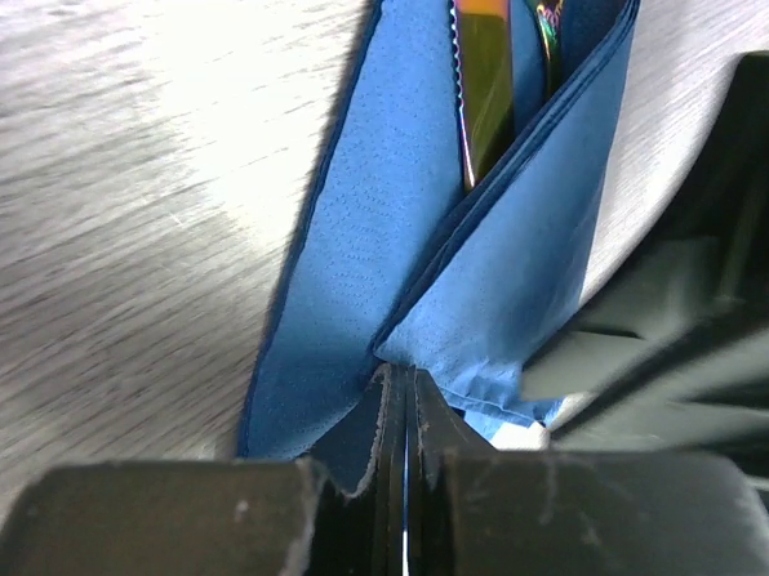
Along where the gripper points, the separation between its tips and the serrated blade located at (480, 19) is 42 mm.
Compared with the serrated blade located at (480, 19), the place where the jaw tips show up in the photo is lower.
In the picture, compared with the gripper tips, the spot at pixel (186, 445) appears lower.
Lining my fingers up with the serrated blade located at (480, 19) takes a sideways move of 19 mm right.
